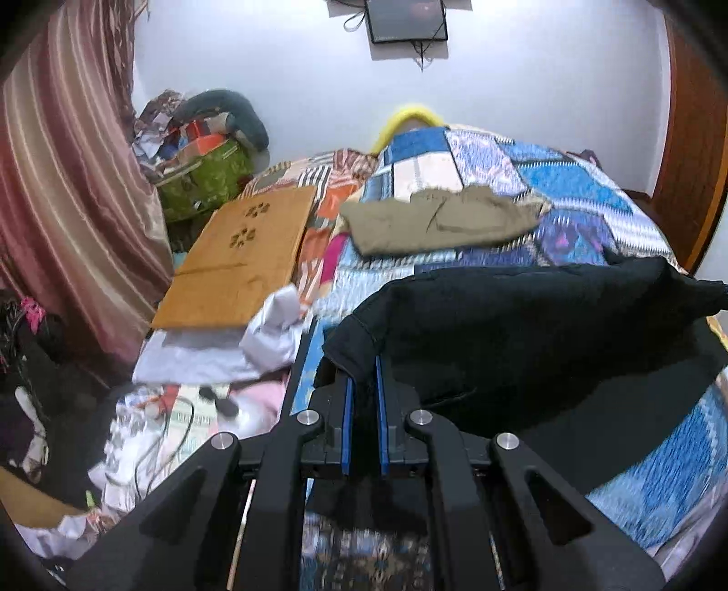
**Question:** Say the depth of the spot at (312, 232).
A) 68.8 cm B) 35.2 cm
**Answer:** A

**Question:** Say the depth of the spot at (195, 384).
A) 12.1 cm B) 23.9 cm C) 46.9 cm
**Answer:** C

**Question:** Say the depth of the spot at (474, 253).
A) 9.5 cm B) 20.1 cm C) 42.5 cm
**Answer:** C

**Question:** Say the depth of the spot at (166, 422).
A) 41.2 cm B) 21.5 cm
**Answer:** A

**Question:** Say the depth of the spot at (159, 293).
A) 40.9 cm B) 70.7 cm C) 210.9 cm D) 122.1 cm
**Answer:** D

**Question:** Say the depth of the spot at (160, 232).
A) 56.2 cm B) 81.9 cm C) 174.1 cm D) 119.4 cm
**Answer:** D

